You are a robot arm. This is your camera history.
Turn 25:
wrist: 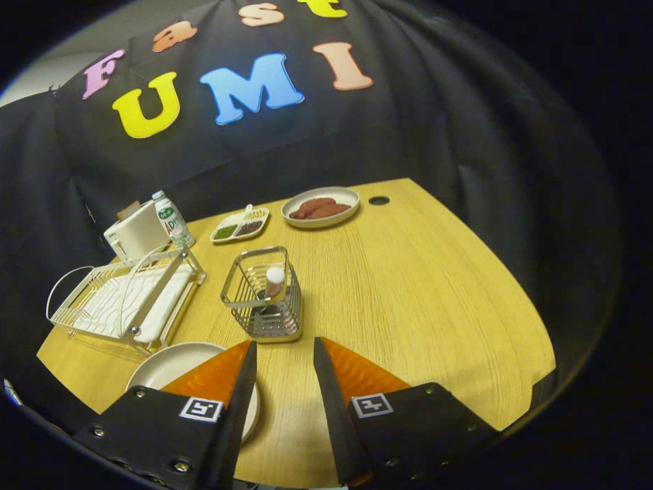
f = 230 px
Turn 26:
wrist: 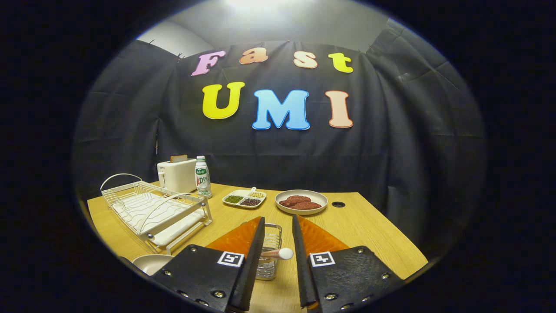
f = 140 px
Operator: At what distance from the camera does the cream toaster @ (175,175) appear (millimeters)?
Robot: 451
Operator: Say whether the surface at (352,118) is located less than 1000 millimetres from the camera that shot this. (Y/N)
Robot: Y.
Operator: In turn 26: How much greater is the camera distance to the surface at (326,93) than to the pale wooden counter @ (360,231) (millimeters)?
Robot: 466
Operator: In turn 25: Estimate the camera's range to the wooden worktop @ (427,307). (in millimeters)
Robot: 277
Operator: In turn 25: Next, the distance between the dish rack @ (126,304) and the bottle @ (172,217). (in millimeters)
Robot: 287
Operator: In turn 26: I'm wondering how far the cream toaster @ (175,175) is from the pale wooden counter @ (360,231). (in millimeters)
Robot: 682
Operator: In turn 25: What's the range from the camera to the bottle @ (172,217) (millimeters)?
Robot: 512
